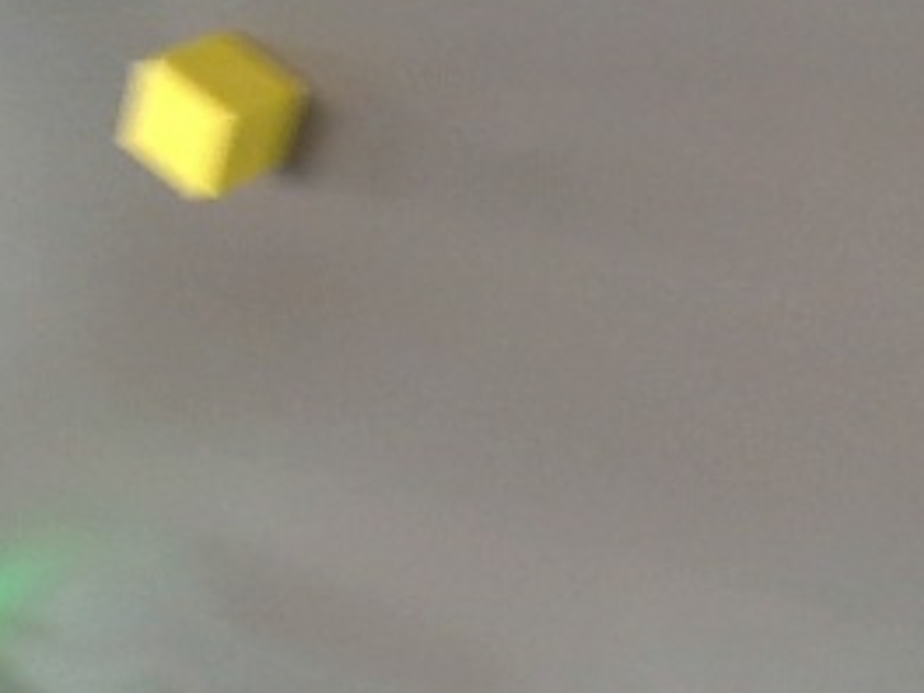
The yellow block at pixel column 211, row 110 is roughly 7.6 cm across.
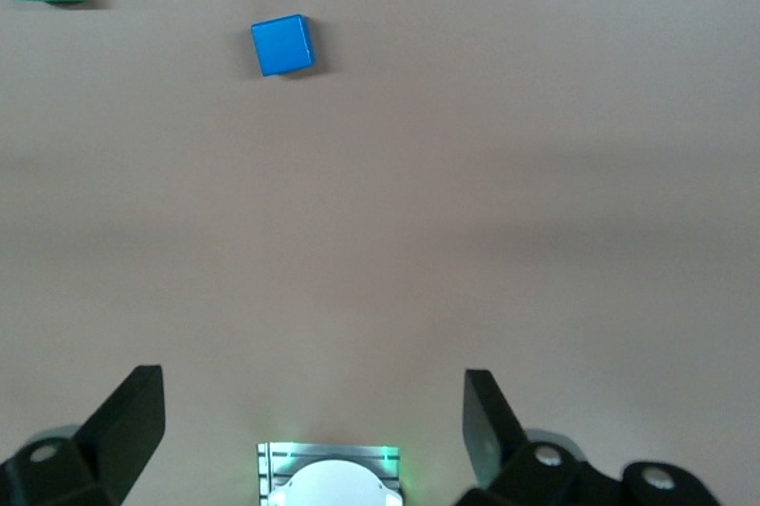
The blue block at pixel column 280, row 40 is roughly 5.3 cm across.
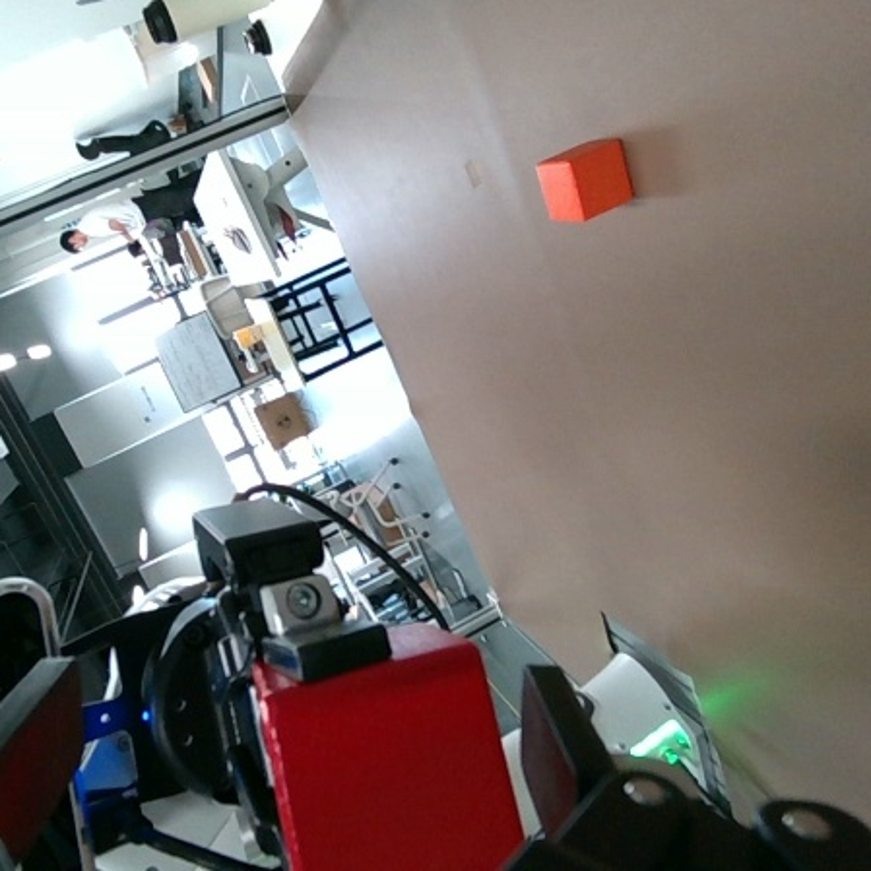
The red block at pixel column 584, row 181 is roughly 6.5 cm across.
